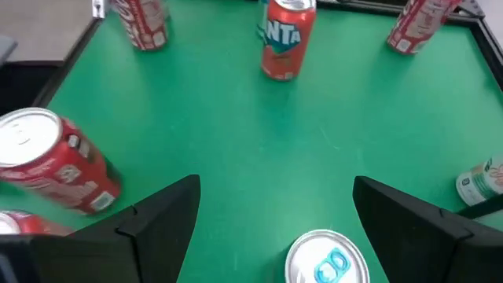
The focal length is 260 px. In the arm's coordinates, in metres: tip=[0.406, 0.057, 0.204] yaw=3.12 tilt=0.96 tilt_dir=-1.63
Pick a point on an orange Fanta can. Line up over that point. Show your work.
Orange Fanta can: pixel (285, 35)
Where the gripper would land: (255, 264)
Gap right in the image: about 0.033 m
Gap up in the image: about 0.262 m
Image right, in the arm's axes = (cos(yaw), sin(yaw)) = (cos(3.12), sin(3.12)) = (-1.000, 0.022)
Image up, in the arm's axes = (-sin(yaw), cos(yaw)) = (-0.022, -1.000)
Move = gap right * image right + gap up * image up = 0.033 * (-1.000, 0.022) + 0.262 * (-0.022, -1.000) = (-0.039, -0.261) m
New position = tip + move = (0.406, 0.057) + (-0.039, -0.261) = (0.367, -0.204) m
Length of the move = sqrt((-0.039)^2 + (-0.261)^2) = 0.264 m
Already lined up (within 0.02 m)? 0.264 >= 0.02, so no
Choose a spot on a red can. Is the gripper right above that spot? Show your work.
Red can: pixel (58, 160)
Where the gripper would land: (255, 264)
Gap right in the image: about -0.164 m
Gap up in the image: about 0.057 m
Image right, in the arm's axes = (cos(yaw), sin(yaw)) = (cos(3.12), sin(3.12)) = (-1.000, 0.022)
Image up, in the arm's axes = (-sin(yaw), cos(yaw)) = (-0.022, -1.000)
Move = gap right * image right + gap up * image up = -0.164 * (-1.000, 0.022) + 0.057 * (-0.022, -1.000) = (0.163, -0.061) m
New position = tip + move = (0.406, 0.057) + (0.163, -0.061) = (0.569, -0.004) m
Length of the move = sqrt(0.163^2 + (-0.061)^2) = 0.174 m
Lined up (within 0.02 m)? 0.174 >= 0.02, so no
